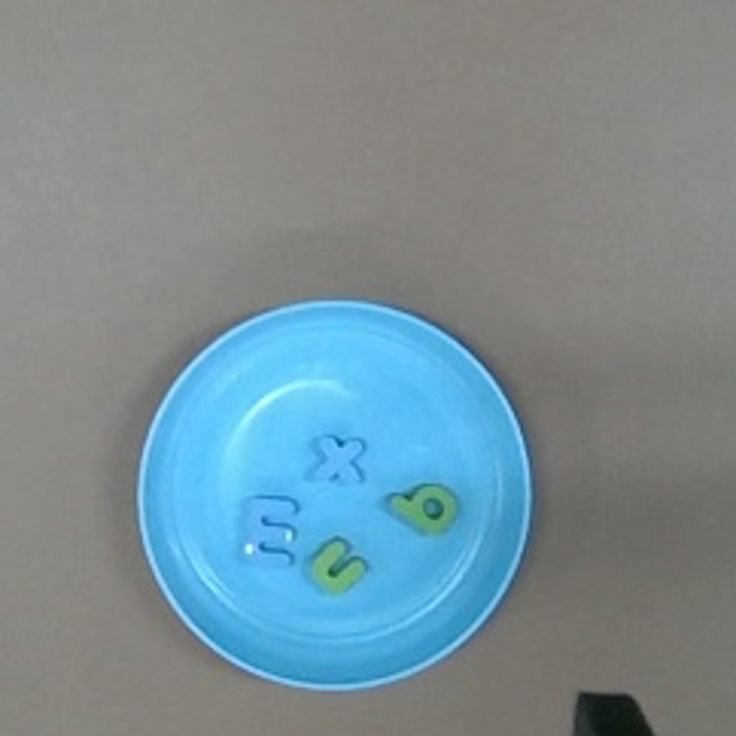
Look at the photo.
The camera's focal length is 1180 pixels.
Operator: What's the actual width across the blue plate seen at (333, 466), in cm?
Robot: roughly 19.8 cm
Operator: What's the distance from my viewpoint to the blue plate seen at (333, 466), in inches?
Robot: I'd say 24.4 in.
